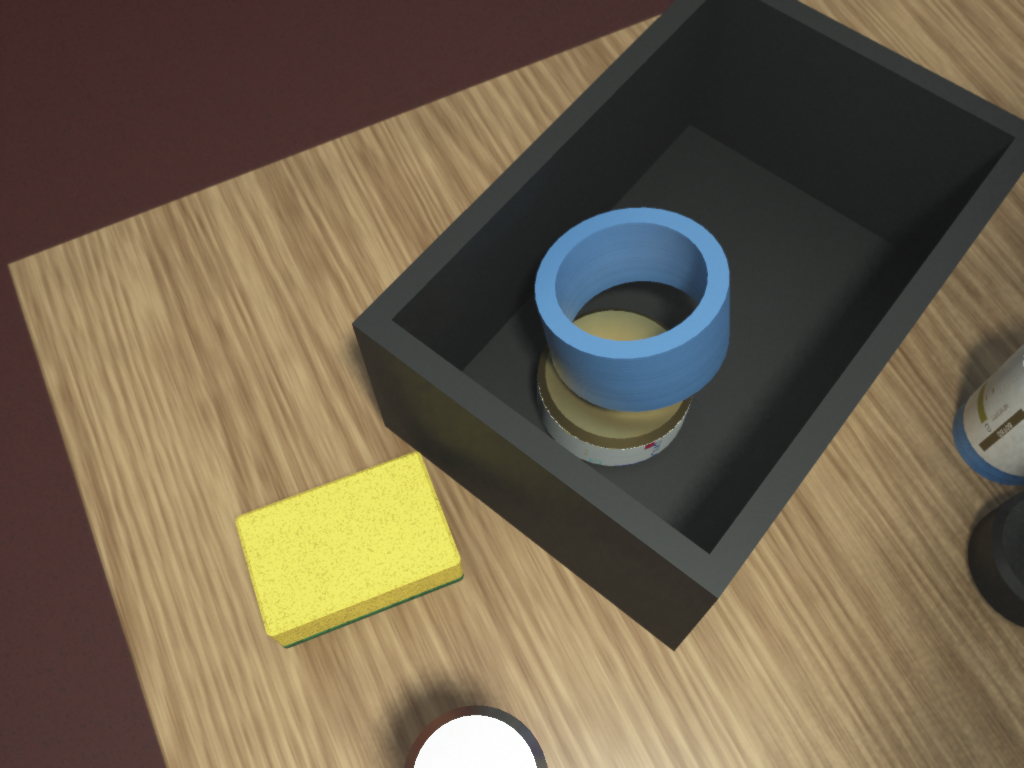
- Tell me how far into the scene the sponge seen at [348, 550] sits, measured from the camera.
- 47.4 cm
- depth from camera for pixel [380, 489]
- 48.8 cm
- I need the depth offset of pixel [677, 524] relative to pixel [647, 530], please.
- 12.2 cm
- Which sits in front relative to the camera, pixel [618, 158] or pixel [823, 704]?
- pixel [823, 704]
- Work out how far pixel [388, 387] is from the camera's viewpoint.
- 47.5 cm
